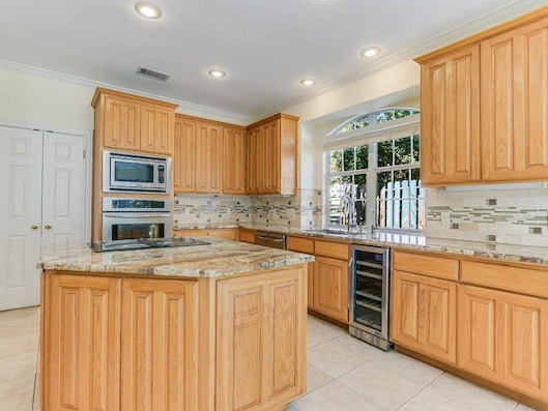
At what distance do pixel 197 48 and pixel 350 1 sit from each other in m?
1.50

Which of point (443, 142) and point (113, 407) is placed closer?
point (113, 407)

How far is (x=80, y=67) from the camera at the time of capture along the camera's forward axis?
338 centimetres

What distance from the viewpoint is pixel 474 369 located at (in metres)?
2.11

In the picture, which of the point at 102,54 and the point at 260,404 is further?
the point at 102,54

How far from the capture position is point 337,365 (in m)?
2.39

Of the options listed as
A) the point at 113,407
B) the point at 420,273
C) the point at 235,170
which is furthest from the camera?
the point at 235,170

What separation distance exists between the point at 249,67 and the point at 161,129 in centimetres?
134

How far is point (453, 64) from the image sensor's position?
2458mm

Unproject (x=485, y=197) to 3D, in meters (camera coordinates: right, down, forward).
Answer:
(1.75, -0.07, 2.62)

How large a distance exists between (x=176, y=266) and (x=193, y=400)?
639mm

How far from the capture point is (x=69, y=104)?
366 centimetres

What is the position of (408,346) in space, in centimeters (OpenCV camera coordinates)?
(107, 112, 250)

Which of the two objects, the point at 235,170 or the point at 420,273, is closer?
the point at 420,273

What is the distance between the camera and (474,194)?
2.67 meters

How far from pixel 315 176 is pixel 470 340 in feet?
9.55

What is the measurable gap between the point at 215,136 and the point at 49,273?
343 cm

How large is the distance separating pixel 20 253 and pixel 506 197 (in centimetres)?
484

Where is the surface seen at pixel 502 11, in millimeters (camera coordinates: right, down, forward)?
(1769, -1503, 2423)

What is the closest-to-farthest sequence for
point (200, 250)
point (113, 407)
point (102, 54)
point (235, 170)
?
point (113, 407), point (200, 250), point (102, 54), point (235, 170)

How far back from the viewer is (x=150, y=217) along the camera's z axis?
373 cm

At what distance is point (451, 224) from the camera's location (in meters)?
2.84

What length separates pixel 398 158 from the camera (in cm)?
361
